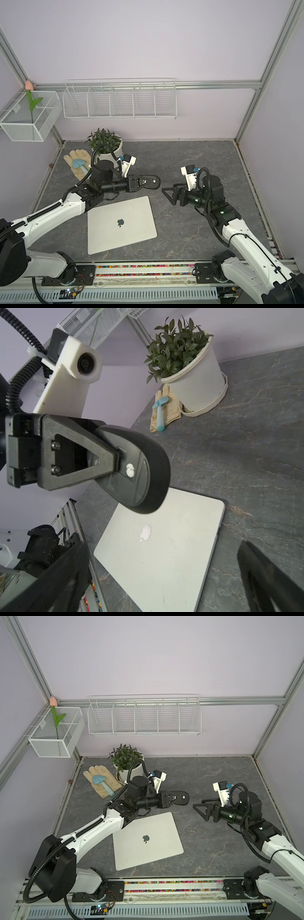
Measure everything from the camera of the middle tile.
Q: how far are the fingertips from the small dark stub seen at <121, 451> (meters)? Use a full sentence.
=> The small dark stub seen at <121, 451> is located 0.074 meters from the end effector's fingertips.
